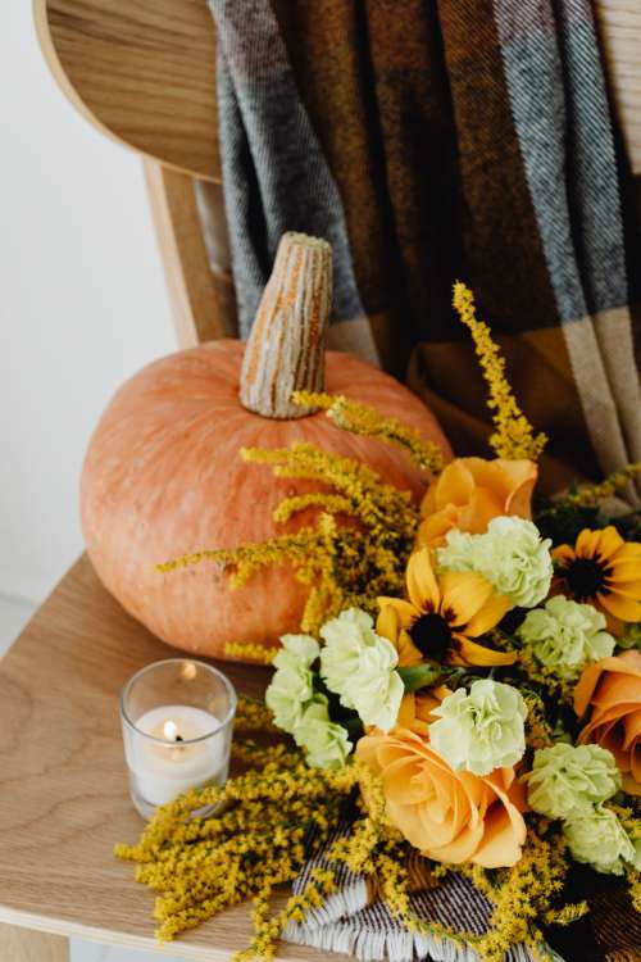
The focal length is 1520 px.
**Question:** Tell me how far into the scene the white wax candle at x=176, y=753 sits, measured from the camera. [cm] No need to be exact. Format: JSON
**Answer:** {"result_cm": 67}

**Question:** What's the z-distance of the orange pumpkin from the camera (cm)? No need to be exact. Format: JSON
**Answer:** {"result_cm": 72}

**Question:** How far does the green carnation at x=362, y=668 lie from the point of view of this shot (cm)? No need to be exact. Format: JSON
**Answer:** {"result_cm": 63}

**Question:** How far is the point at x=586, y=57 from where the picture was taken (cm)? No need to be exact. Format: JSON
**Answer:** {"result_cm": 77}

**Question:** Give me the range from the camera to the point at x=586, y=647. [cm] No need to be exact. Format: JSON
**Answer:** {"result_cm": 66}

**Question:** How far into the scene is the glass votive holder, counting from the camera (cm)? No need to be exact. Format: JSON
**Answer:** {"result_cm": 69}

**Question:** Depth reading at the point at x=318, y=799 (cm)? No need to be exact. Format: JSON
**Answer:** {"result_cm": 67}

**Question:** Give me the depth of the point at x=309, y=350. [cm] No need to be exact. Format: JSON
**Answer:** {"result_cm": 75}

